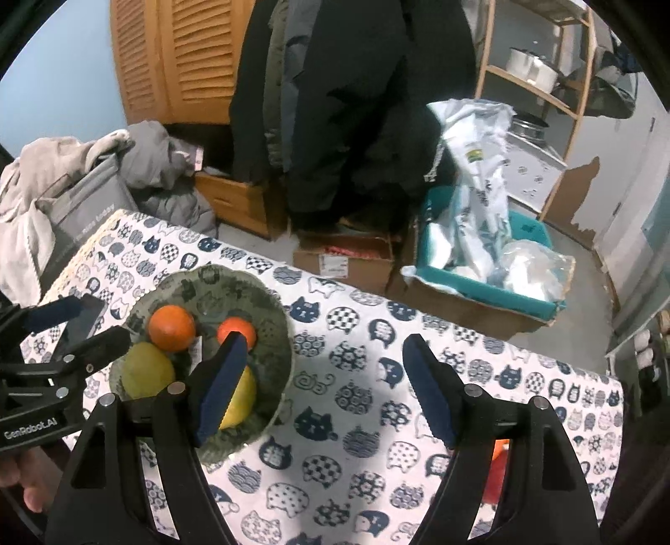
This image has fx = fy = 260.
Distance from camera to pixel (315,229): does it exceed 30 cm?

yes

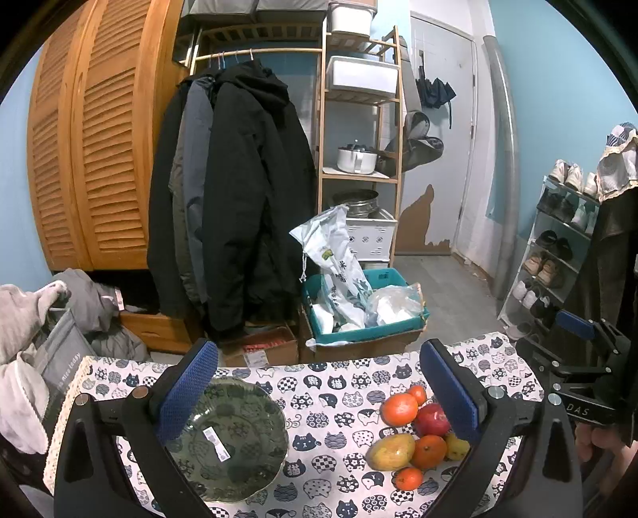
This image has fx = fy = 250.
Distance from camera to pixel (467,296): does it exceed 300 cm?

no

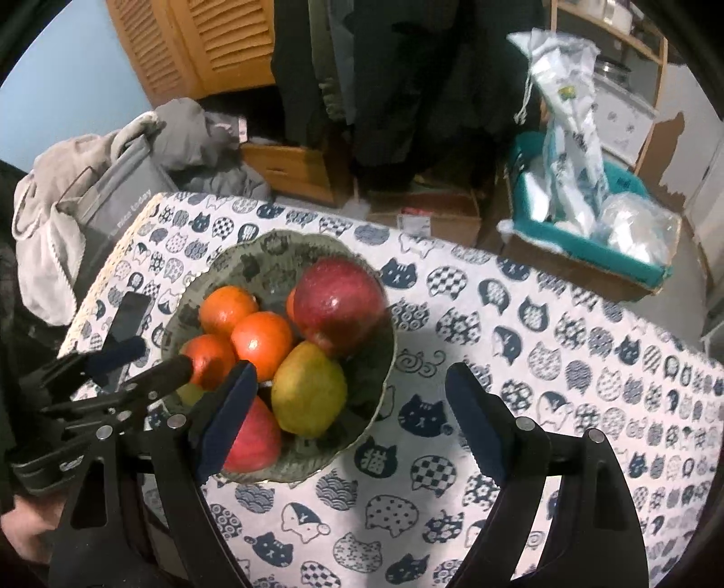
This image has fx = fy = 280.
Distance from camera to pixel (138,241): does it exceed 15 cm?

yes

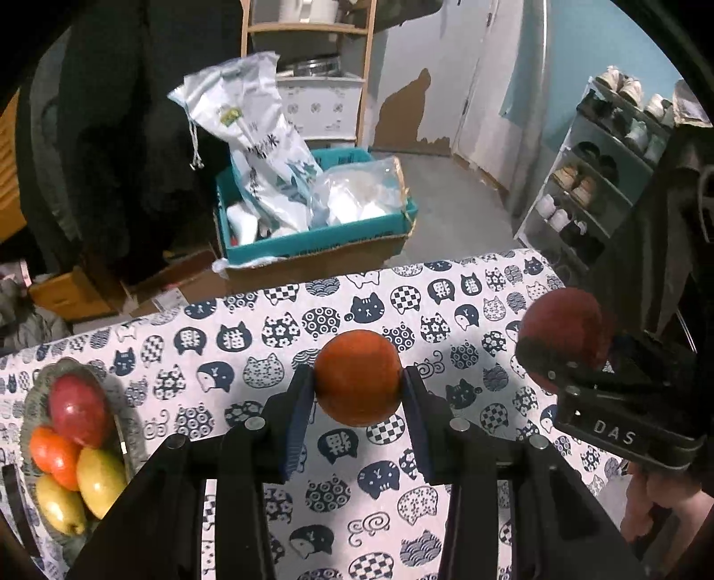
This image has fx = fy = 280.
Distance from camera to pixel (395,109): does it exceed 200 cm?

no

